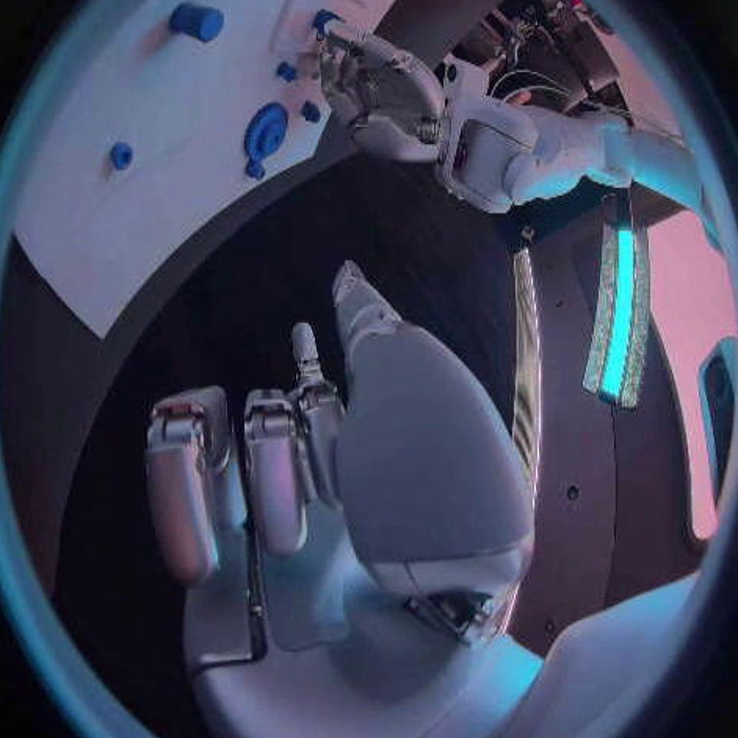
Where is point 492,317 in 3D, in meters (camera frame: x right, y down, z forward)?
(0.957, -0.320, 1.455)

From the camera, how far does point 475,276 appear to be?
4.620 ft

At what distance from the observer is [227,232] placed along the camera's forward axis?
25.7cm

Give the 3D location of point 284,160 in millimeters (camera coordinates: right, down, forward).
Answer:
(-124, -250, 241)

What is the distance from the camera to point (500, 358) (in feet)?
4.62

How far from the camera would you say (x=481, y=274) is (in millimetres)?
1492

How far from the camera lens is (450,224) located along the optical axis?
136.1cm

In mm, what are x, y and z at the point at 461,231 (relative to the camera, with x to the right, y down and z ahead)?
(737, -874, 1452)

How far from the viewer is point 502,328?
1.53 meters

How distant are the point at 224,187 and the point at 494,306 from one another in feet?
5.92

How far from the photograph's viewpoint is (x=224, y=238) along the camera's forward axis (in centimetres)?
25.8

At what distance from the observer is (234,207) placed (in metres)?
0.24

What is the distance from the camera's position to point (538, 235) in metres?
2.14
